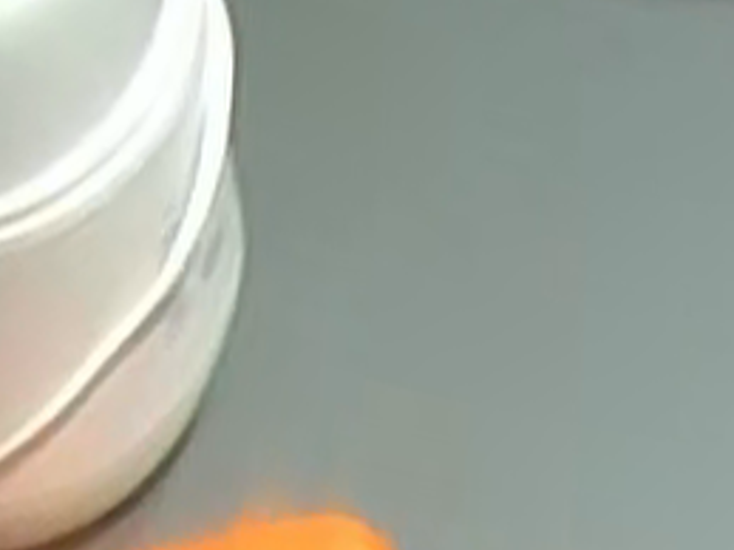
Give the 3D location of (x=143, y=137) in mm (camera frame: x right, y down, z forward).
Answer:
(-63, -39, 637)

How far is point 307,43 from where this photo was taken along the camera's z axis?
101.4cm

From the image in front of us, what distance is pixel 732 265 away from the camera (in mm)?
1095

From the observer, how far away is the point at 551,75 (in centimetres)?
100.2

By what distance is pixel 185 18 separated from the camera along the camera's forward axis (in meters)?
0.675

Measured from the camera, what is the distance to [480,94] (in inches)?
40.08

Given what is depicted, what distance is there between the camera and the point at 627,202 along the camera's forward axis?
1062 millimetres

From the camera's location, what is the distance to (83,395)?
2.154ft

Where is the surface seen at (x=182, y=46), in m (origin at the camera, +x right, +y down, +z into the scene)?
(-0.054, -0.068, 0.666)

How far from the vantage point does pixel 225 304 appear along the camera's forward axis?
690 millimetres

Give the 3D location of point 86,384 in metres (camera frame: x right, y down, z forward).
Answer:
(-0.080, 0.031, 0.654)

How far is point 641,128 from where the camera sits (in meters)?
1.020
